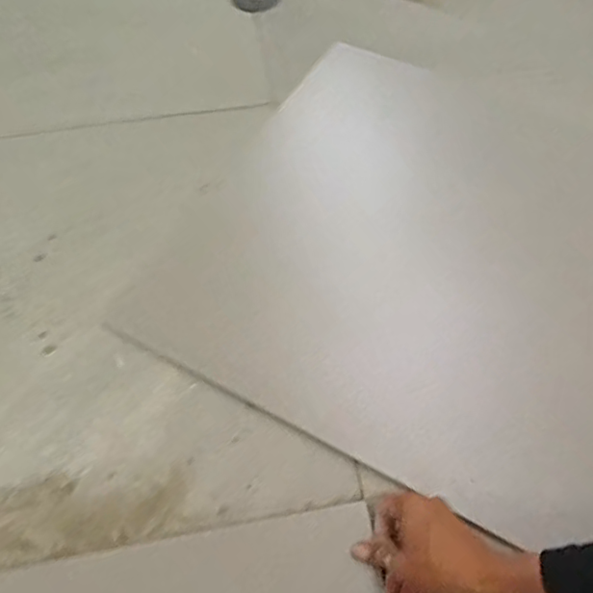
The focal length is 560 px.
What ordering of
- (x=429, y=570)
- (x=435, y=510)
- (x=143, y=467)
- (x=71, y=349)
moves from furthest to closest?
1. (x=71, y=349)
2. (x=143, y=467)
3. (x=435, y=510)
4. (x=429, y=570)

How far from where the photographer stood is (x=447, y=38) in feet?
3.227

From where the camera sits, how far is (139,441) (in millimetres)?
592

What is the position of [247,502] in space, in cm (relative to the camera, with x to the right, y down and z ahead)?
(-4.9, 20.7, 56.3)

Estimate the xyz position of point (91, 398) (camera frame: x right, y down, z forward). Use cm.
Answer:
(-22.4, 11.1, 61.9)

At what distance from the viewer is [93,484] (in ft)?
1.871

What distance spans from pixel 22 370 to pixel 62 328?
62 mm

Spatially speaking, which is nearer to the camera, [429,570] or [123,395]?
[429,570]

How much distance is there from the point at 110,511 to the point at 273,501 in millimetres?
161

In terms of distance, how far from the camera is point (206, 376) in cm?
62.5

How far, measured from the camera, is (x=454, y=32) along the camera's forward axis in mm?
975

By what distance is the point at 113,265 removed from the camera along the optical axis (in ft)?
2.350

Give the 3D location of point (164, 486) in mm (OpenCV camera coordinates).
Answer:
(-134, 193, 572)

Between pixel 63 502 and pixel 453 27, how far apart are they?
0.938 m

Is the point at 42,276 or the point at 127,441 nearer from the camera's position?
the point at 127,441

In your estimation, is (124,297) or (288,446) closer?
(288,446)

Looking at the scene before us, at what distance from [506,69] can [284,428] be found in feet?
2.414

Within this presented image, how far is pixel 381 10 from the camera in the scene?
3.348ft

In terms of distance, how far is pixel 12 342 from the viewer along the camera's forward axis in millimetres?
657

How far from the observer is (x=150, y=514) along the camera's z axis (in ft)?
1.832

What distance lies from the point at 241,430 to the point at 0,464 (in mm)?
248

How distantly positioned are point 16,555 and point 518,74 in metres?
0.979

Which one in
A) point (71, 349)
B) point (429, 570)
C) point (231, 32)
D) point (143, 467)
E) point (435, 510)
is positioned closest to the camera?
point (429, 570)
